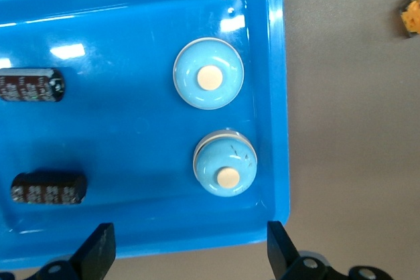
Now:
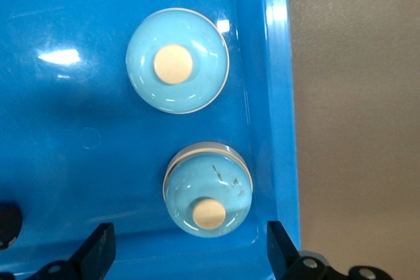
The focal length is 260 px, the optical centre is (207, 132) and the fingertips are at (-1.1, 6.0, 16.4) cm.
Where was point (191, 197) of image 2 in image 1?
[215, 167]
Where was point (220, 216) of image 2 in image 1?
[236, 179]
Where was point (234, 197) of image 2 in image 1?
[245, 167]
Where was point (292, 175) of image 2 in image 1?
[285, 152]
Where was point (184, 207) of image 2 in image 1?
[211, 174]
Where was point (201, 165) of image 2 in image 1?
[223, 145]
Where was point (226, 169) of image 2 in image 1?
[240, 148]
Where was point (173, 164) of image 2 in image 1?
[202, 145]
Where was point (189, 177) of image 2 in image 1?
[214, 153]
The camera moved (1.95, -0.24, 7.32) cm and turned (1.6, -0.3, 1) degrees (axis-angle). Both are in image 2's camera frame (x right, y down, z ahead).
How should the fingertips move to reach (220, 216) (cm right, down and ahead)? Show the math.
Match in image 1: (236, 179)
Lens distortion: small
Without the rotation = (236, 179) rotated by (-1.6, 0.3, -1) degrees = (238, 186)
Disparity in y = 186 − 216 = -30 px
Pixels from centre = 186 − 132 = 54 px
Depth = (focal length × move down − pixels from centre × move ahead) ÷ disparity = (260 × (-0.24) − 54 × 7.32) ÷ (-30) = (-62.4 − 395.28) ÷ (-30) = -457.68 ÷ (-30) = 15.3 cm
Right of the camera = (x − centre x) × depth ÷ focal length = (220 − 207) × 15.3 ÷ 260 = 0.8 cm
Down from the camera = (y − centre y) × depth ÷ focal length = (216 − 132) × 15.3 ÷ 260 = 4.9 cm
Offset = (right, down, depth) − fingertips = (0.8, 4.9, 15.3) − (-1.1, 6.0, 16.4) = (1.9, -1.1, -1.1) cm
Between the fingers? maybe
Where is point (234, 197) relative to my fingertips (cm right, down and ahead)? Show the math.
Match in image 1: (245, 167)
Lens distortion: small
Without the rotation = (245, 167) rotated by (-1.6, 0.3, -1) degrees = (247, 174)
Disparity in y = 174 − 197 = -23 px
Pixels from centre = 174 − 132 = 42 px
Depth = (focal length × move down − pixels from centre × move ahead) ÷ disparity = (260 × (-0.24) − 42 × 7.32) ÷ (-23) = (-62.4 − 307.44) ÷ (-23) = -369.84 ÷ (-23) = 16.1 cm
Right of the camera = (x − centre x) × depth ÷ focal length = (234 − 207) × 16.1 ÷ 260 = 1.7 cm
Down from the camera = (y − centre y) × depth ÷ focal length = (197 − 132) × 16.1 ÷ 260 = 4.0 cm
Offset = (right, down, depth) − fingertips = (1.7, 4.0, 16.1) − (-1.1, 6.0, 16.4) = (2.8, -2.0, -0.3) cm
Between the fingers? no
